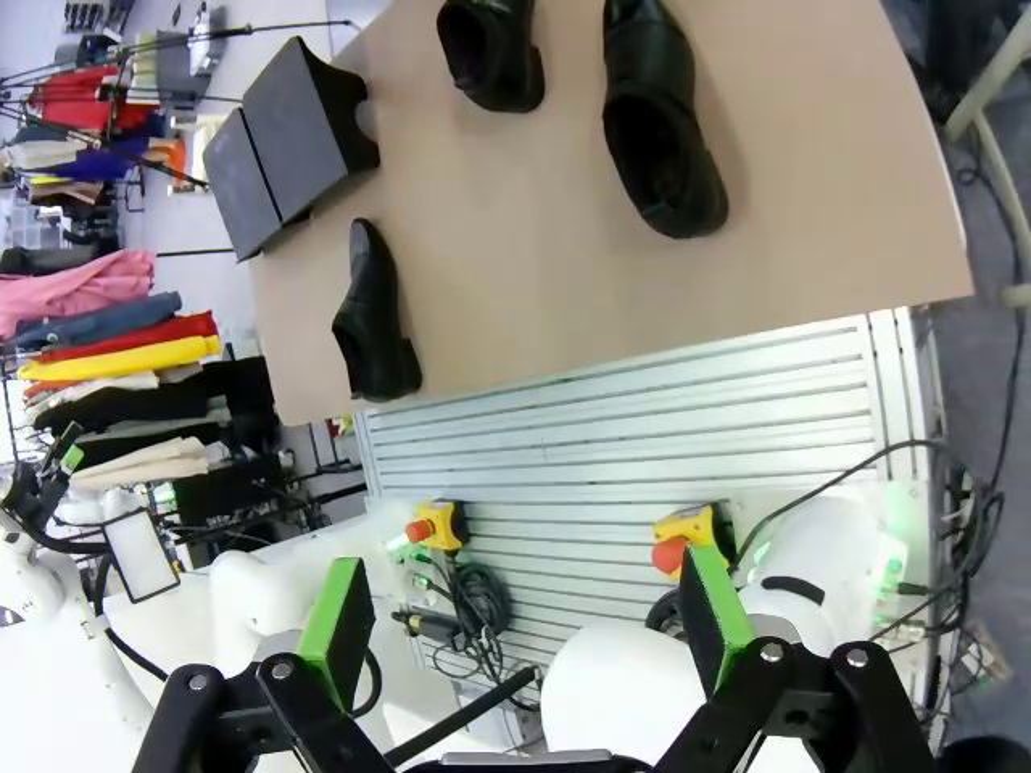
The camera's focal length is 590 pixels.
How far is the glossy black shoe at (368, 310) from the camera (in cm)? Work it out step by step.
Real span ≈ 8.9 cm
Edges: (335, 319), (396, 304)
Apparent span = √((396 − 335)² + (319 − 304)²) = 63 px
Depth = focal length × real span / apparent span = 590 × 8.9 / 63 = 83.3 cm
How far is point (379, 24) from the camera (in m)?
0.749
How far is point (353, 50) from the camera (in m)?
0.799
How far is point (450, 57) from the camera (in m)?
0.563
